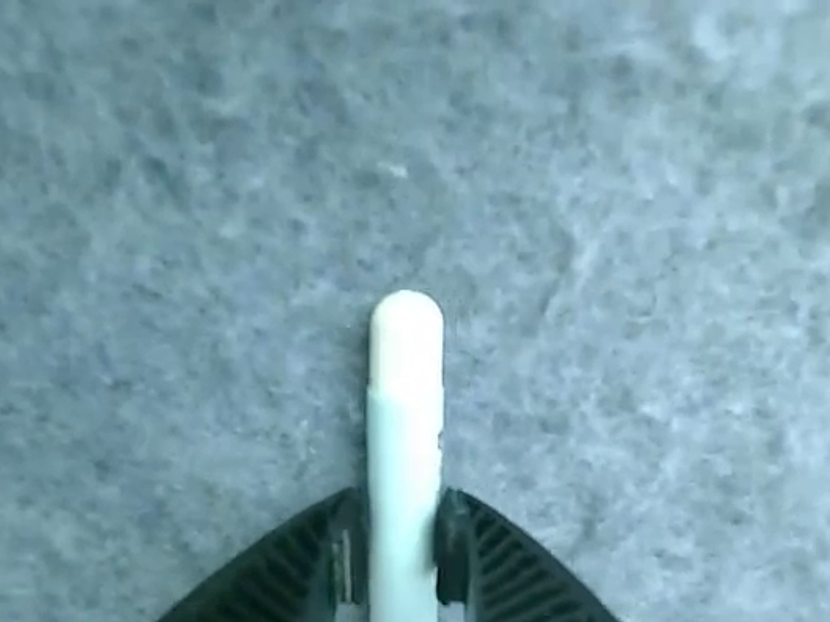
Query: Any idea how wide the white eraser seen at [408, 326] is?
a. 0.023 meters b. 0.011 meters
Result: b
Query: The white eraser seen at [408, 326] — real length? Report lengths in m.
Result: 0.016 meters
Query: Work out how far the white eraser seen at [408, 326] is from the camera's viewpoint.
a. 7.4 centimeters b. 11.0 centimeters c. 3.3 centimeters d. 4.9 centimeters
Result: b
